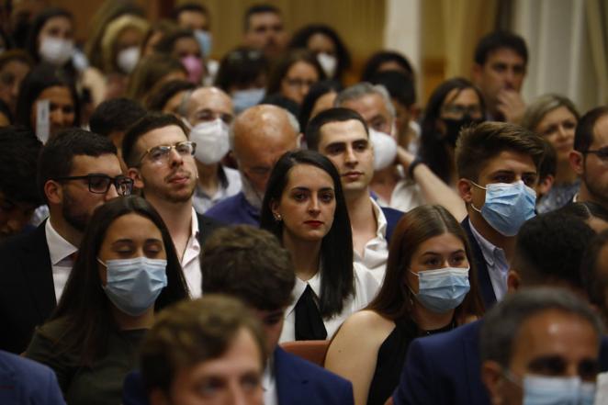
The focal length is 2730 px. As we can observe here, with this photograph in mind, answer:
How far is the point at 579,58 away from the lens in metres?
19.2

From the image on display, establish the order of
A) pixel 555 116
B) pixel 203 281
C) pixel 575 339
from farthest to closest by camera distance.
pixel 555 116
pixel 203 281
pixel 575 339

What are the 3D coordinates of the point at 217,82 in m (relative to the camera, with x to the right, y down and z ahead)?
(-0.59, -0.82, 18.58)

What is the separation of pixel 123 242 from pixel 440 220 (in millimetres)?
1253

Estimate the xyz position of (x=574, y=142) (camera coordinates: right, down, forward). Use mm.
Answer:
(1281, -283, 12937)

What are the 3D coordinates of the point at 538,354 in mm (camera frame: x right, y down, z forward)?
(604, 393, 7035)

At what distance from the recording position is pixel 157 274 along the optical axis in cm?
960

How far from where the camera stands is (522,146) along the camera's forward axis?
38.4 feet

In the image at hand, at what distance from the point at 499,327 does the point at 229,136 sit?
7.43 metres

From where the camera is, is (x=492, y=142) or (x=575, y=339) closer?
(x=575, y=339)

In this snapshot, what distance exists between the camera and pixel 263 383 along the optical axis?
8586 millimetres

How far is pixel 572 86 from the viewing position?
19375mm

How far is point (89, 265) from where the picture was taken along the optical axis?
9.64m

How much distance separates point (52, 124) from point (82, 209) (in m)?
4.58

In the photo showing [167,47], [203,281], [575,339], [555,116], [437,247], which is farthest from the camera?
[167,47]

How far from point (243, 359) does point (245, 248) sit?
1.76 meters

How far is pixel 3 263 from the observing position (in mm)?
10734

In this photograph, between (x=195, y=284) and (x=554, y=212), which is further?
(x=195, y=284)

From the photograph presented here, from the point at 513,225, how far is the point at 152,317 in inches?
91.6

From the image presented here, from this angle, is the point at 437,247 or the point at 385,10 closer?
the point at 437,247

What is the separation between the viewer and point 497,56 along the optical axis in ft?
59.4

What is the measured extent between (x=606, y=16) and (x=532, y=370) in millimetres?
12057

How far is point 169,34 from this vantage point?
800 inches
